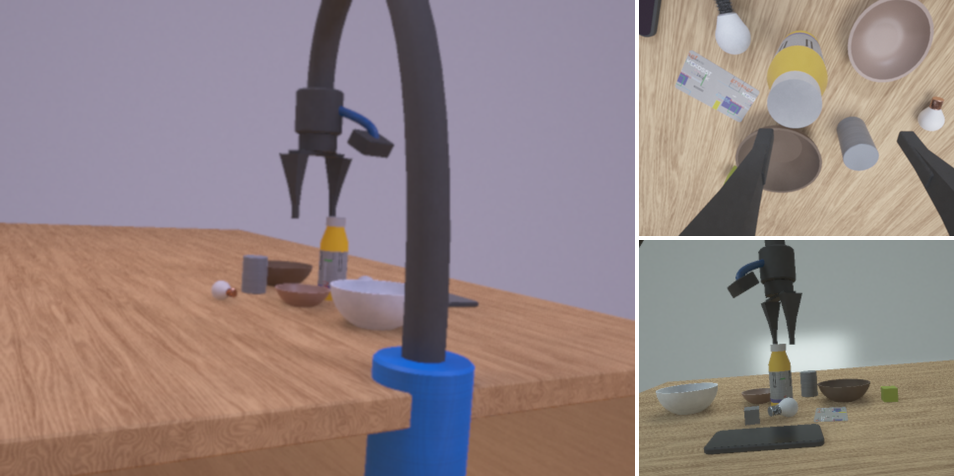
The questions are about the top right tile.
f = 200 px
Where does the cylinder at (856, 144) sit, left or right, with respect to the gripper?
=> I'd say right.
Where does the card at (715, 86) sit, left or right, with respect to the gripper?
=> I'd say left.
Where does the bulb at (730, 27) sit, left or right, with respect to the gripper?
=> I'd say left.
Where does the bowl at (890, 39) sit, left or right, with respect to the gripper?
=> I'd say right.
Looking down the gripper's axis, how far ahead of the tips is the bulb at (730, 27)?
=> Looks like 93 millimetres.
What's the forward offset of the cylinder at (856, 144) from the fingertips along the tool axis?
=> Approx. 64 millimetres.
